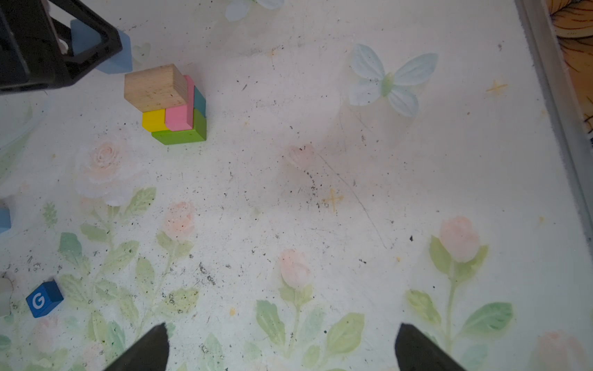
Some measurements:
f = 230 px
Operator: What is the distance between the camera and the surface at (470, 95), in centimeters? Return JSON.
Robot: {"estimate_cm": 30.3}
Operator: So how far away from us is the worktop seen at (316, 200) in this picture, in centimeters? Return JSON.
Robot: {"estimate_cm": 28.7}
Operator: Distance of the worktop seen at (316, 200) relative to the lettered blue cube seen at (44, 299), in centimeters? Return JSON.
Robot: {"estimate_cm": 36.6}
